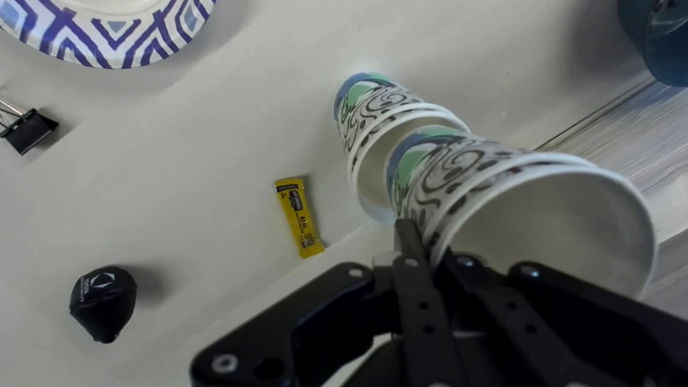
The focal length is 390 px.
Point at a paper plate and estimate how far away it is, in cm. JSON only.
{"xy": [108, 34], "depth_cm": 26.4}
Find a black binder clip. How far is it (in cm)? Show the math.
Location: (32, 127)
Opposite edges: (10, 144), (31, 109)
Size in the image = √((31 - 10)² + (144 - 109)²) = 41 px
Actual size ≈ 3.2 cm
Distance = focal length × actual size / size in the image = 390 × 3.2 / 41 = 30.4 cm
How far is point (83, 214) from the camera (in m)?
0.354
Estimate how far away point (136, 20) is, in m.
0.271
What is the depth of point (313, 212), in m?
0.424
